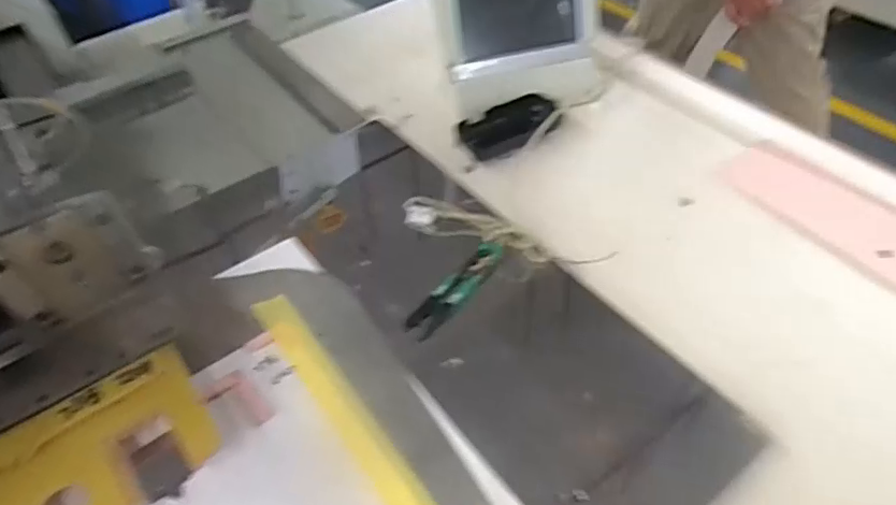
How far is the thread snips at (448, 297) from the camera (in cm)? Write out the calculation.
Edges: (496, 242), (408, 331)
Physical size ≈ 9.6 cm
Size in pixels = √((496 - 408)² + (331 - 242)²) = 125 px
Focal length ≈ 620 px
Depth = focal length × physical size / size in pixels = 620 × 9.6 / 125 = 47.6 cm
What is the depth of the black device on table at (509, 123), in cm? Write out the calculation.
Edges: (461, 144), (556, 101)
Physical size ≈ 10.3 cm
Size in pixels = √((556 - 461)² + (144 - 101)²) = 104 px
Depth = focal length × physical size / size in pixels = 620 × 10.3 / 104 = 61.4 cm
